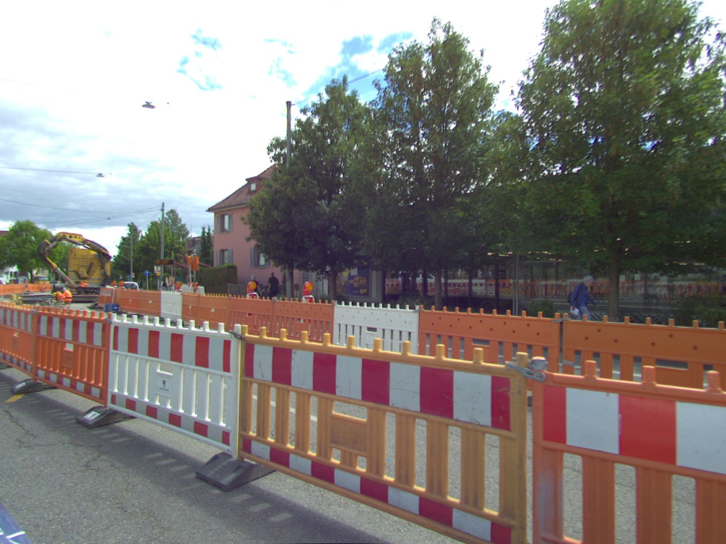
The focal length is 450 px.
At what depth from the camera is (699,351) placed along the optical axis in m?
4.66

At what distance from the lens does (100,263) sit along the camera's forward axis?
3003 centimetres

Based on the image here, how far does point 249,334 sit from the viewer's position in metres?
11.2

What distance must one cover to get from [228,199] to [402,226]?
23339 mm

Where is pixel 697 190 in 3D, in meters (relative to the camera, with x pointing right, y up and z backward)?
(7.73, 1.84, -10.94)

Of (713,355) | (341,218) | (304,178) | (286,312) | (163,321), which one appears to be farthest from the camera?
(341,218)

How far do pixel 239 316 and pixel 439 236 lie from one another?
701cm

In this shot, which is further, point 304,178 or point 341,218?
point 341,218

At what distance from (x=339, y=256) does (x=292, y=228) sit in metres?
2.78

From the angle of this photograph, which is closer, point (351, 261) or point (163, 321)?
point (163, 321)

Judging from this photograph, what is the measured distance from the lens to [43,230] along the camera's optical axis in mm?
71606

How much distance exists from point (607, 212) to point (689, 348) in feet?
28.3

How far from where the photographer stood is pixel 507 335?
6075 millimetres

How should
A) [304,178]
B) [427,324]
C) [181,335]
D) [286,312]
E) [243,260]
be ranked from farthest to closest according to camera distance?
[243,260] → [304,178] → [181,335] → [286,312] → [427,324]

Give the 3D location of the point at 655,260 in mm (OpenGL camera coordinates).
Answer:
(7632, 299, -12305)

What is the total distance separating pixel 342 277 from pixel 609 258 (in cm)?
1633

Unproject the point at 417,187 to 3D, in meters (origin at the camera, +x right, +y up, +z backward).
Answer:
(2.04, 3.09, -17.23)

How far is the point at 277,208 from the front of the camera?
71.2ft

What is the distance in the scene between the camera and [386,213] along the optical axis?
15.9 m

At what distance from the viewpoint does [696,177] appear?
10803 millimetres

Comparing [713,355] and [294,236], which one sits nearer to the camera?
[713,355]

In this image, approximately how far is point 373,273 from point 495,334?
20.2 metres

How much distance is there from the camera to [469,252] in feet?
49.1
